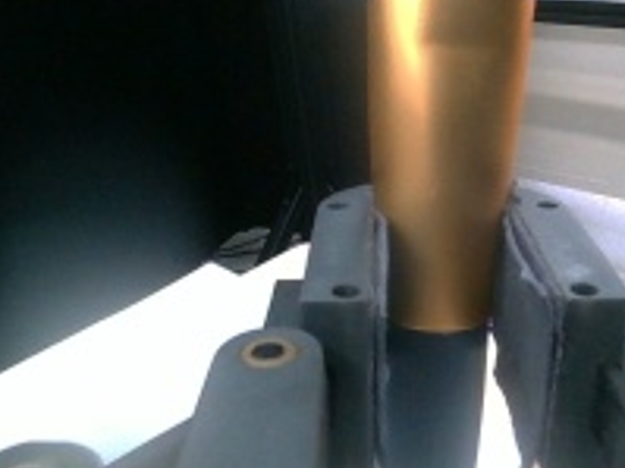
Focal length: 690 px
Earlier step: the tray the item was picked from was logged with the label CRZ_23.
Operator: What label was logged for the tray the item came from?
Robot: CRZ_23
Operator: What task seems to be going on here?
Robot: The gripper seems to be holding an object upright between its jaws.
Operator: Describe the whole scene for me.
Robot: Two dark grey gripper jaws are on either side of a smooth, gold-coloured cylinder with a dark section below it. Behind them is a bright white surface, with a large dark area on the left and a pale, striped-looking area at the upper right.
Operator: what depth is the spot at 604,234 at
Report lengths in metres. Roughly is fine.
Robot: 1.5 meters
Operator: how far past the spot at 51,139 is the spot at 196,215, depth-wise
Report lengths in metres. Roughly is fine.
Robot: 0.3 meters
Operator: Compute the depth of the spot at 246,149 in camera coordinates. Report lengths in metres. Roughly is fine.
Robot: 1.6 meters
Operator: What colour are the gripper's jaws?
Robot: Dark grey
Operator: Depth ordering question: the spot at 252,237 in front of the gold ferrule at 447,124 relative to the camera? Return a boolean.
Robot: false
